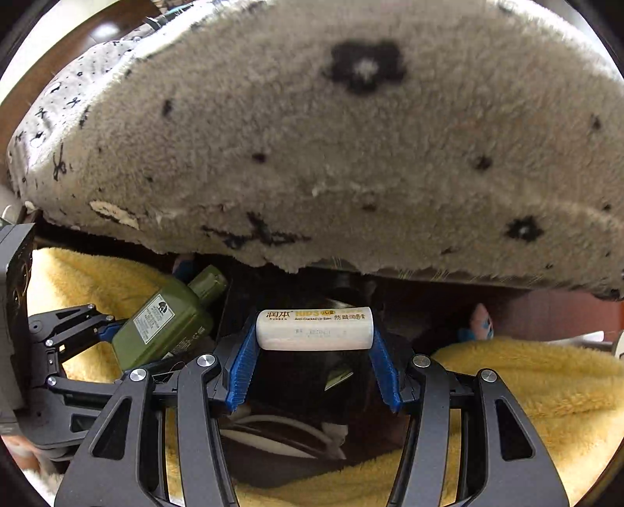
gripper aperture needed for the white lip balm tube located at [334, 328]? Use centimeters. 1.9 cm
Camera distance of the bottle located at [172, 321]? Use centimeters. 13.5 cm
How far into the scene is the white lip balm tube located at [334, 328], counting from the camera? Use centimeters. 10.2 cm
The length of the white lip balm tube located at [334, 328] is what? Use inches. 2.1 in
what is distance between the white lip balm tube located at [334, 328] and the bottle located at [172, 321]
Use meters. 0.107 m
